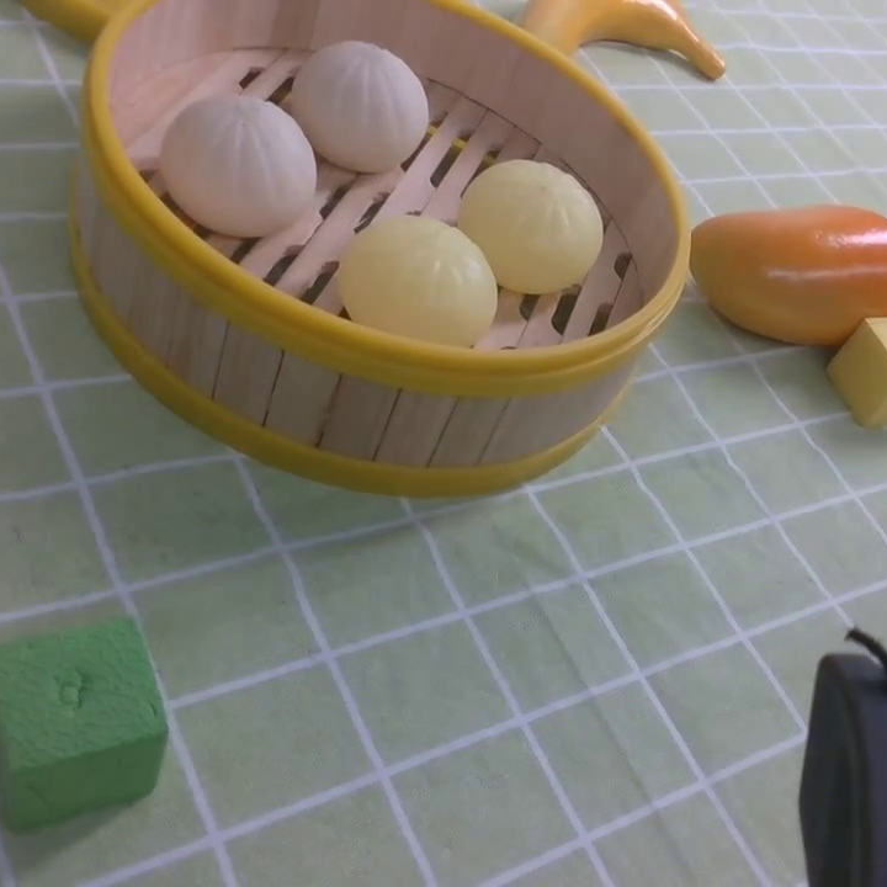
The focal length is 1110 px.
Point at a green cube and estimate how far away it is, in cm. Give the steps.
Position in the image: (73, 704)
Edge pixels: (56, 633), (93, 809)
Apparent size = √((93 - 56)² + (809 - 633)²) = 180 px
Actual size ≈ 4.5 cm
Depth = focal length · actual size / apparent size = 1110 · 4.5 / 180 = 27.8 cm
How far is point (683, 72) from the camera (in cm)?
68.4
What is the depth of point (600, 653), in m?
0.368
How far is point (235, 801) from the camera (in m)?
0.295
